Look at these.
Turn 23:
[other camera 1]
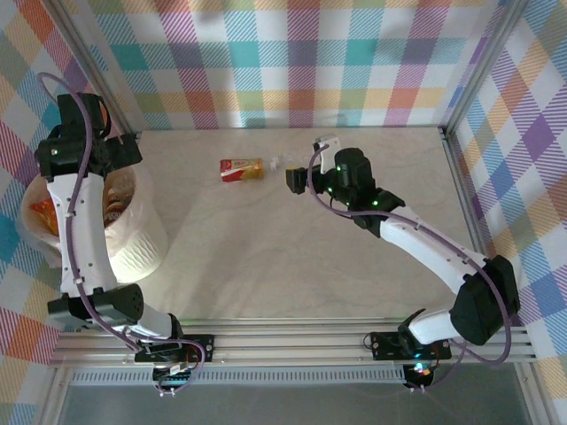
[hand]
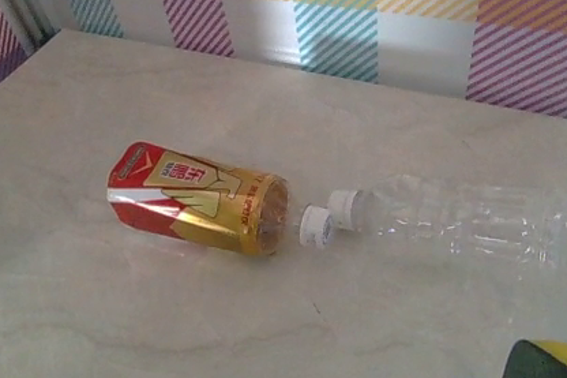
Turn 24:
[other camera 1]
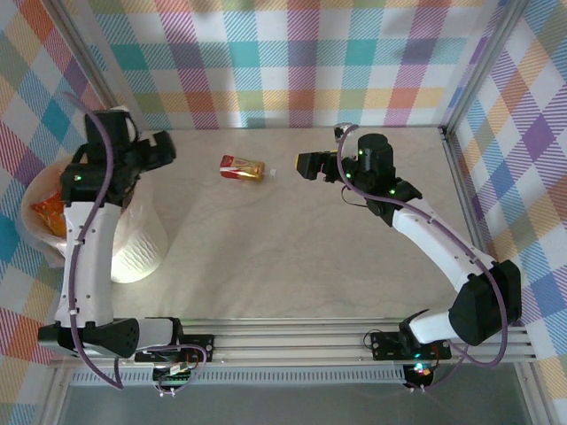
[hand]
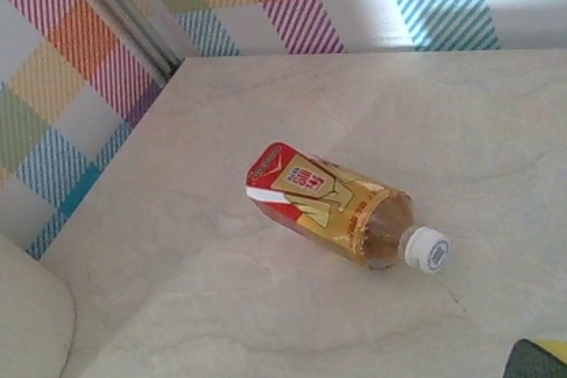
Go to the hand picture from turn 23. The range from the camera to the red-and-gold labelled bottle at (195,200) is 410mm.
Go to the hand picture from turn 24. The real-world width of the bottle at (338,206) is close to 61mm.
